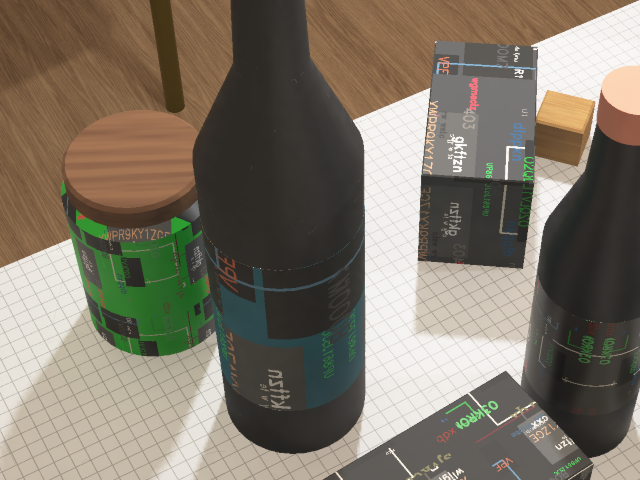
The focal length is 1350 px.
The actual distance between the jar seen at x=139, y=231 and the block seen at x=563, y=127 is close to 28.8cm.
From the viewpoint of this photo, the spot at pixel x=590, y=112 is 83.2cm away.
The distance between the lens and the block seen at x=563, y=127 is 82.4cm.
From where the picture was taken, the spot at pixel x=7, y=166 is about 190.6cm away.
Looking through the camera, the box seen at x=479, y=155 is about 74.9cm away.
